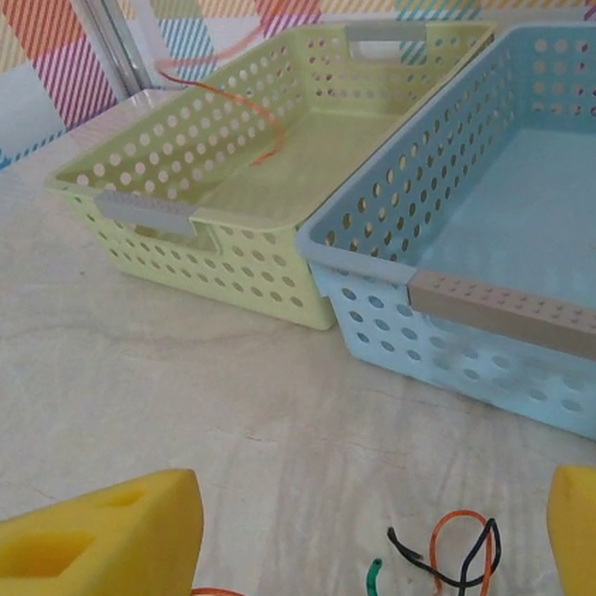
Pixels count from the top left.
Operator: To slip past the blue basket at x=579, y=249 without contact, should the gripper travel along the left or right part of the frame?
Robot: left
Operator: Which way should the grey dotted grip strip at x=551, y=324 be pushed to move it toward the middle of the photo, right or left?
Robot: left
